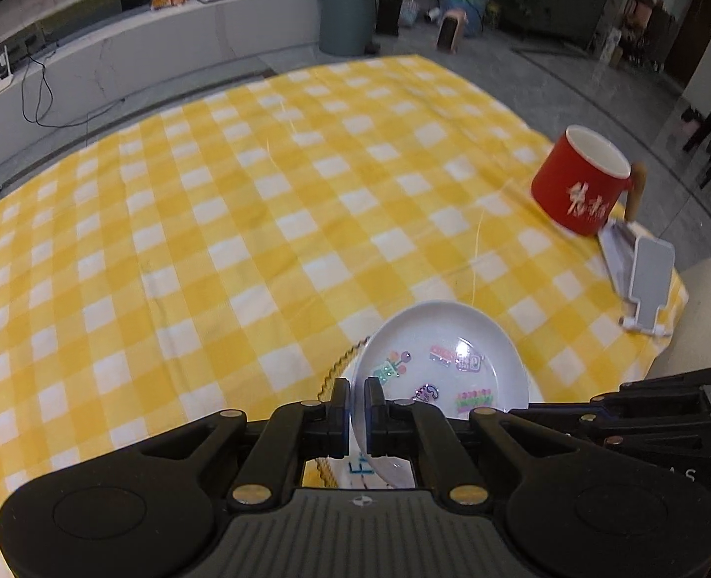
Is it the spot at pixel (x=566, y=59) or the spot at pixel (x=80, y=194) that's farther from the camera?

Measured from the camera, the farther of the spot at pixel (x=566, y=59) and the spot at pixel (x=80, y=194) is the spot at pixel (x=566, y=59).

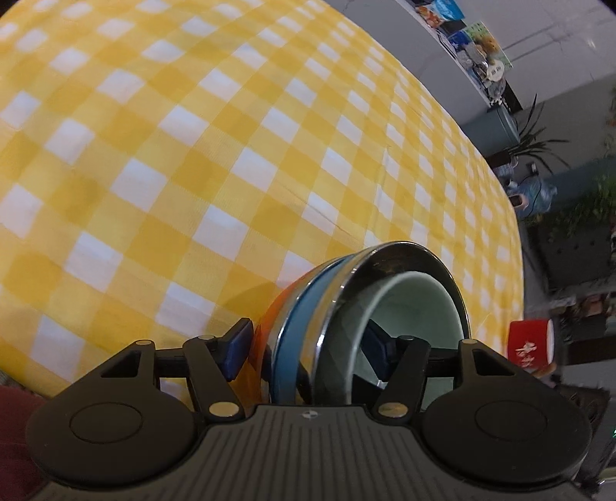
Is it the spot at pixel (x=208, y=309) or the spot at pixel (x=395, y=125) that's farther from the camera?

Measured from the camera, the farther of the spot at pixel (x=208, y=309) and the spot at pixel (x=395, y=125) is the spot at pixel (x=395, y=125).

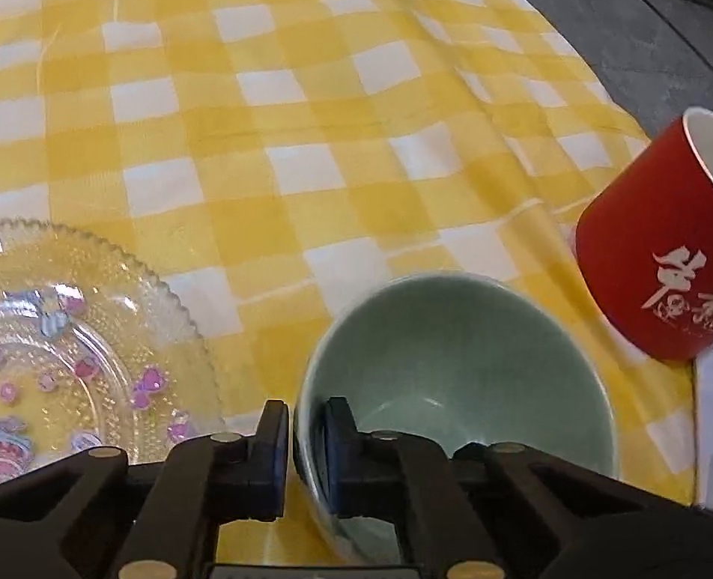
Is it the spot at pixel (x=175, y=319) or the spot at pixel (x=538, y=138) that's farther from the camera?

Measured from the camera, the farther of the spot at pixel (x=175, y=319) and the spot at pixel (x=538, y=138) is the spot at pixel (x=538, y=138).

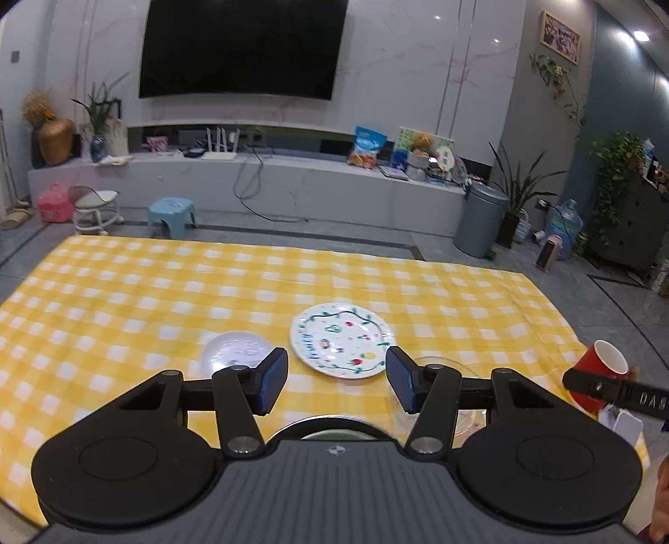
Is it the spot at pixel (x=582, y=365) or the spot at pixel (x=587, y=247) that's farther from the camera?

Measured from the camera, the farther of the spot at pixel (x=582, y=365) and the spot at pixel (x=587, y=247) is the spot at pixel (x=587, y=247).

